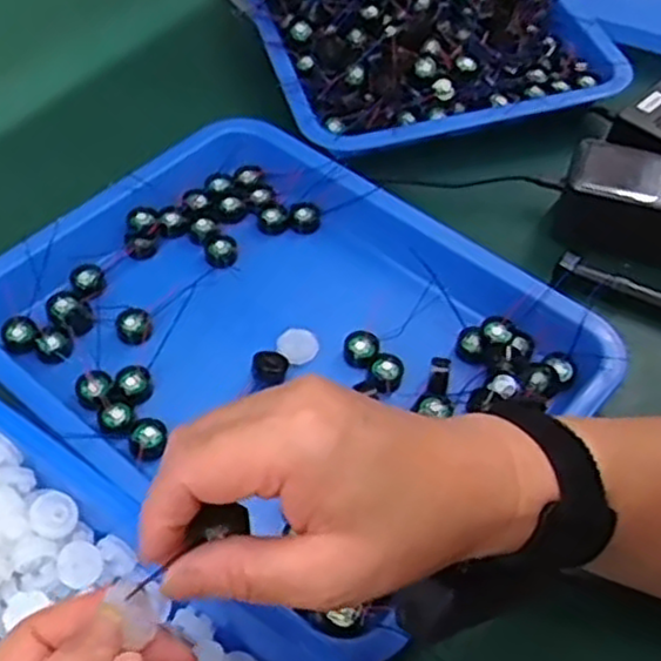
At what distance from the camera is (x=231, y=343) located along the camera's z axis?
50.4 cm

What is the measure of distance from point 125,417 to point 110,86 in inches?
11.84

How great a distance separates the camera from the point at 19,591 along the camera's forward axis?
380 millimetres

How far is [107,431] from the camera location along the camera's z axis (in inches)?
18.17

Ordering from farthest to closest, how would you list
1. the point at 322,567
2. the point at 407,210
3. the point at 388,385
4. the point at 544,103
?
1. the point at 544,103
2. the point at 407,210
3. the point at 388,385
4. the point at 322,567

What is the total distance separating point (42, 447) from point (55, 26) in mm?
532

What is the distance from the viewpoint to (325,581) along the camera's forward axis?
262 millimetres

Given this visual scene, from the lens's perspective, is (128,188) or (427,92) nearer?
(128,188)

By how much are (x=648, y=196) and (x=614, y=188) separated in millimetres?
22

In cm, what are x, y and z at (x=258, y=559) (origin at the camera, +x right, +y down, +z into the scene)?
(-2.3, 7.4, 26.7)

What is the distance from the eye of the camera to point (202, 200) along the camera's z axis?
57.9cm

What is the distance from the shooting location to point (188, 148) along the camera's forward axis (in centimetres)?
58.2

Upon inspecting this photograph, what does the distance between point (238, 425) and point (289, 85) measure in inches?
16.69

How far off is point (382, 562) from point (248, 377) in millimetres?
240

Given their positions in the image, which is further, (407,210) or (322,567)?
(407,210)

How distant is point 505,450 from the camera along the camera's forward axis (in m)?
0.30

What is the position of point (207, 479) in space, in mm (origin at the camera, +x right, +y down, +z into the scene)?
(-38, 46, 259)

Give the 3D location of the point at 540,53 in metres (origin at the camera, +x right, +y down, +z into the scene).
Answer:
(0.165, -0.218, 0.670)

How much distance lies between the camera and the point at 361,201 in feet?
1.86

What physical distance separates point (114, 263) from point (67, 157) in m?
0.14

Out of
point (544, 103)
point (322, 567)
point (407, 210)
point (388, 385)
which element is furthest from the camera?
point (544, 103)

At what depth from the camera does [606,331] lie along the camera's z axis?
489mm
